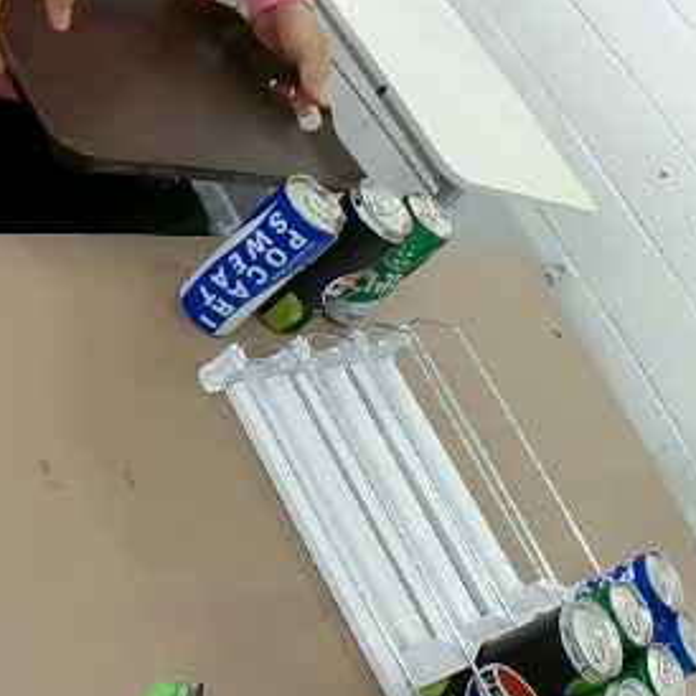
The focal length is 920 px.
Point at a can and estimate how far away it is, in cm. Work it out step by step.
Location: (298, 222)
Opposite edges: (196, 323), (329, 190)
Span in the image = √((329 - 196)² + (323 - 190)²) = 188 px
True span ≈ 13.7 cm
Distance = focal length × true span / span in the image = 920 × 13.7 / 188 = 67.0 cm
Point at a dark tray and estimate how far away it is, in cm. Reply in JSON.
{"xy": [156, 82], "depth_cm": 77.3}
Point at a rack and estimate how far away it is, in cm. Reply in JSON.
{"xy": [359, 422], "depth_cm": 73.5}
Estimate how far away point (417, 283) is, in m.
0.940
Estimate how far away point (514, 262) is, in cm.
114.7
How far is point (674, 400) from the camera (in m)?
2.011
